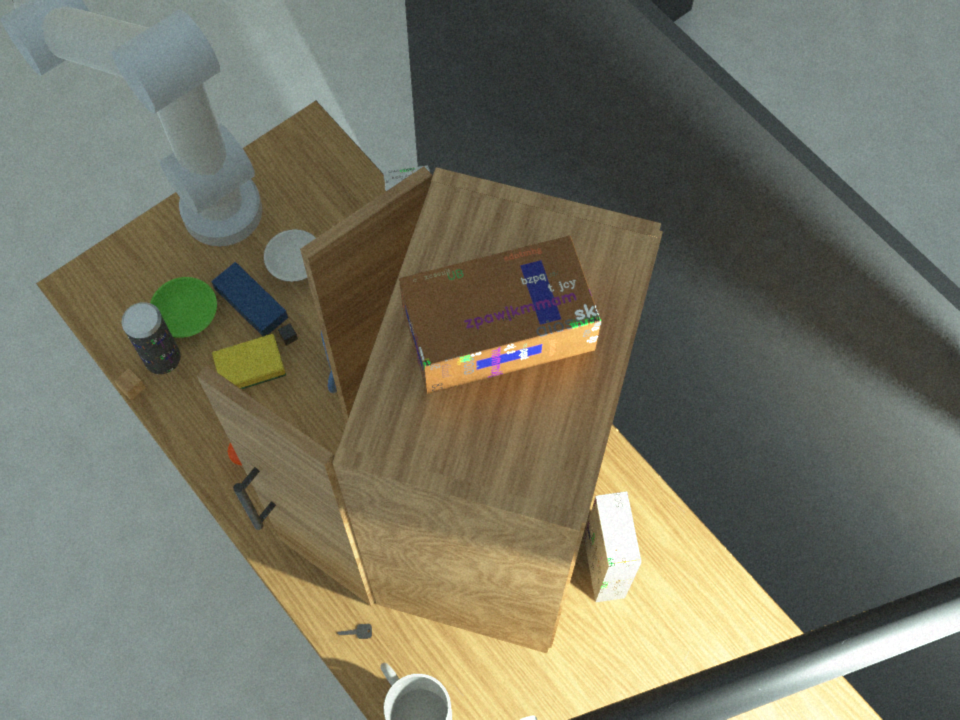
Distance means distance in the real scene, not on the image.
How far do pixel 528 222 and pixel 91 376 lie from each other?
1702mm

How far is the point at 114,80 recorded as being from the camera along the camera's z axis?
304.0 centimetres

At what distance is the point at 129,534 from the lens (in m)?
2.603

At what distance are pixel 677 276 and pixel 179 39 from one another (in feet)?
2.428

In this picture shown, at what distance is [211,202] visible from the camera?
183.0 centimetres

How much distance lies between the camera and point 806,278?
153.3 cm

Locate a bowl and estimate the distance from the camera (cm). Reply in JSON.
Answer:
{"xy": [185, 305], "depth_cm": 188.8}

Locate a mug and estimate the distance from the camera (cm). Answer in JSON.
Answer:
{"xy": [415, 697], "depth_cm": 166.6}

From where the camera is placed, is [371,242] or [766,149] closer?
[371,242]

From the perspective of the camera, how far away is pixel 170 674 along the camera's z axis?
249.2 cm

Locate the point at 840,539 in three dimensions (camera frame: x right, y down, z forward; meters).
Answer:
(0.533, 0.265, 1.913)

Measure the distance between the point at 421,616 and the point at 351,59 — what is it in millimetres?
1734

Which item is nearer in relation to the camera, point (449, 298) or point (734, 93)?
point (449, 298)

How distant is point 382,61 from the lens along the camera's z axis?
3.064 metres

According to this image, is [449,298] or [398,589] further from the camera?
[398,589]

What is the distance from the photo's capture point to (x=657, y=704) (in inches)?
42.09

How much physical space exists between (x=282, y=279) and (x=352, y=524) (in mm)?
613

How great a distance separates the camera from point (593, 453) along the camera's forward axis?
1.191 metres

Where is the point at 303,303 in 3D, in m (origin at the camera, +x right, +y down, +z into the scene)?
(-0.258, -0.083, 1.894)
